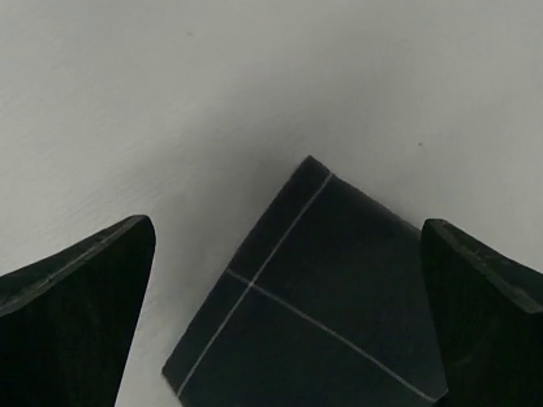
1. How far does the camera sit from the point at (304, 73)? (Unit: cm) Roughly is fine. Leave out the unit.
22
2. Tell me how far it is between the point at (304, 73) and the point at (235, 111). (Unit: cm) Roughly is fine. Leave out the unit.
3
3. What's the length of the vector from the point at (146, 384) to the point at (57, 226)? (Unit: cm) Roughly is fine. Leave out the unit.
7
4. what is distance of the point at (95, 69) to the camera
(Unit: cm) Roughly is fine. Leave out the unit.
21
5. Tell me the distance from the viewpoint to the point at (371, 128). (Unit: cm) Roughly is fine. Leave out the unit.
22
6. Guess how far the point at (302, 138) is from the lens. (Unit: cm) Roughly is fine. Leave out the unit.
22
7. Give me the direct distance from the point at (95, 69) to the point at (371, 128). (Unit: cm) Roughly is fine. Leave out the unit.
12
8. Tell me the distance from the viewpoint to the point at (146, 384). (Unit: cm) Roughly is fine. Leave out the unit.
22
